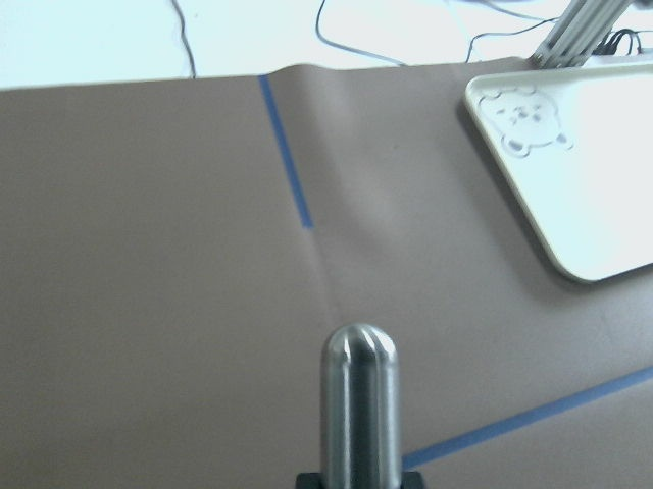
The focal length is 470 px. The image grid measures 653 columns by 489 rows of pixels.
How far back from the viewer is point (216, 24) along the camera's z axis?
69.6cm

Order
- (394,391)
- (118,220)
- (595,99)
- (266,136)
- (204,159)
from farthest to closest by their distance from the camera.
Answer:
(595,99) → (266,136) → (204,159) → (118,220) → (394,391)

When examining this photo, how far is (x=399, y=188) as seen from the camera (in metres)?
0.47

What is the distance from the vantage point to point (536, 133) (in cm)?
55.4

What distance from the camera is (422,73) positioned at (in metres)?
0.57

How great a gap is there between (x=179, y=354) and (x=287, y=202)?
166 mm

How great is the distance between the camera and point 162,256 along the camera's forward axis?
388 millimetres

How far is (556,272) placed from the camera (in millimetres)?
463

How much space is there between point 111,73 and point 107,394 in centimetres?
44.6

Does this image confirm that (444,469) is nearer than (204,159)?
Yes

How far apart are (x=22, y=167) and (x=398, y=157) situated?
346 millimetres

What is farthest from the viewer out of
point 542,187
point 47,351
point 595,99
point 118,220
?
point 595,99

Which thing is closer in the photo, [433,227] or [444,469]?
[444,469]

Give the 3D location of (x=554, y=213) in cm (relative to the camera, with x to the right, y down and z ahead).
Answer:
(23.9, -3.6, 49.8)

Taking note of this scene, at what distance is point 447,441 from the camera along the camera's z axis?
360 mm

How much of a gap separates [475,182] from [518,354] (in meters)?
0.18

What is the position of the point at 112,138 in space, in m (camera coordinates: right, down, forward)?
(-0.196, -0.100, 0.434)

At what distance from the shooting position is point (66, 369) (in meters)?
0.33

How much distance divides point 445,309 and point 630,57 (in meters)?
0.53

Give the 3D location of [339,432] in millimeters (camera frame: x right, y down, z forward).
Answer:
(3, 50, 127)

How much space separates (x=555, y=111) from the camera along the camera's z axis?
1.905ft

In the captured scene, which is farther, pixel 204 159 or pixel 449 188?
pixel 449 188

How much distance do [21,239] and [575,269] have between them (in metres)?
0.49
